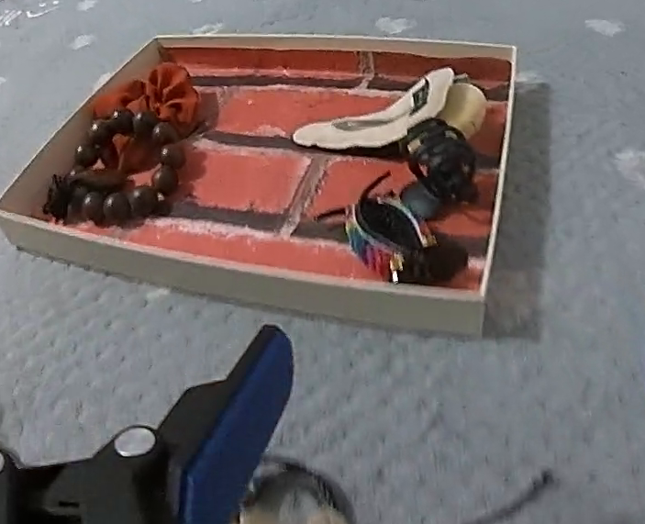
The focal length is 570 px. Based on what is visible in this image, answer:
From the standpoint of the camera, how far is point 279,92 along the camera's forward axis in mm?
439

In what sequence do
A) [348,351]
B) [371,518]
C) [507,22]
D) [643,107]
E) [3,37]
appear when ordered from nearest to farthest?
1. [371,518]
2. [348,351]
3. [643,107]
4. [507,22]
5. [3,37]

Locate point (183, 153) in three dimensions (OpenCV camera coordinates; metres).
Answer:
(-0.097, -0.070, 0.378)

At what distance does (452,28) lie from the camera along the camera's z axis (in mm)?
482

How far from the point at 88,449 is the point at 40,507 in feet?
0.663

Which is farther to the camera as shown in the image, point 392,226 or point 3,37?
point 3,37

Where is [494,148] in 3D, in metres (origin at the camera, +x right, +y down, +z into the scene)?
(0.112, -0.074, 0.351)

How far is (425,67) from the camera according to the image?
0.415 meters

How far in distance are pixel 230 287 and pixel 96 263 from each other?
0.101 m

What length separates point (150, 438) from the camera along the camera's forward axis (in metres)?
0.085

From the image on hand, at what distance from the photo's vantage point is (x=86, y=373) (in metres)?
0.287

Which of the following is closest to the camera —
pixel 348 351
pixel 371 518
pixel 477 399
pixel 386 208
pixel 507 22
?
pixel 371 518

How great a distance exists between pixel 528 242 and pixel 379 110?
162 mm

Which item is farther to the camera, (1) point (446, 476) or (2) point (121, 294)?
(2) point (121, 294)

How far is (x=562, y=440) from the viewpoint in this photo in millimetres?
217

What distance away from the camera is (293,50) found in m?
0.446

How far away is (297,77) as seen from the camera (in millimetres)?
451

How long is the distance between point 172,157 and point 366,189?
0.468 feet

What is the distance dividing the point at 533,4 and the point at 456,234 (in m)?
0.345

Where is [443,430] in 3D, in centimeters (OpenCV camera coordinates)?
(4.9, 7.4, 23.5)

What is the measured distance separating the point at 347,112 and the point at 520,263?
0.185 m

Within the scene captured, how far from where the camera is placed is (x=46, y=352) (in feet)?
0.990

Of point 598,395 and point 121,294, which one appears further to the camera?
point 121,294
